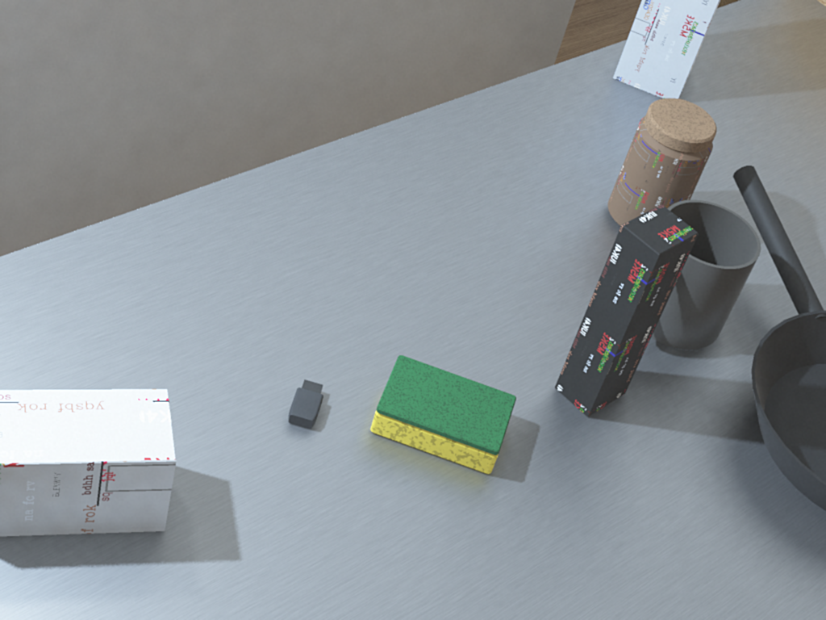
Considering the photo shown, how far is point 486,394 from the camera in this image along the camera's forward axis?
1185 mm

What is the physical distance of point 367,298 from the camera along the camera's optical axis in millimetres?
1278

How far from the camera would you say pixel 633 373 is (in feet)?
4.077

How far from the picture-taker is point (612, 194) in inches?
56.04

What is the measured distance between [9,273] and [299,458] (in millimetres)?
288

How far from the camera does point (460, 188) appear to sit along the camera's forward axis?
1414 mm

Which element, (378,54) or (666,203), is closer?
(666,203)

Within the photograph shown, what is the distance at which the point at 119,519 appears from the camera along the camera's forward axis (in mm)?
1040

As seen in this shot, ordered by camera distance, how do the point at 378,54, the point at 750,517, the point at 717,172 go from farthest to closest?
1. the point at 378,54
2. the point at 717,172
3. the point at 750,517

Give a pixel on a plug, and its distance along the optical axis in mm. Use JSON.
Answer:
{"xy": [306, 404], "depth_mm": 1159}

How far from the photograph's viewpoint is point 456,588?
108.0 centimetres

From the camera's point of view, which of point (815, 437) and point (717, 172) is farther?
point (717, 172)

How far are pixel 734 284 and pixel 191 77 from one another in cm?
73.3

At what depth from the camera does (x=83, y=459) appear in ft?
3.250

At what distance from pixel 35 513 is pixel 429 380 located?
12.86 inches

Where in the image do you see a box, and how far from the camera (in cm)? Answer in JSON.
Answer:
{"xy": [625, 308], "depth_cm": 115.5}

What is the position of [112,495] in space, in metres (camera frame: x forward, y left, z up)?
(1.019, 0.204, -0.126)

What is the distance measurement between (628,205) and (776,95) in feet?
1.156

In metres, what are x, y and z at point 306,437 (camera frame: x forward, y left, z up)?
(1.152, 0.082, -0.098)
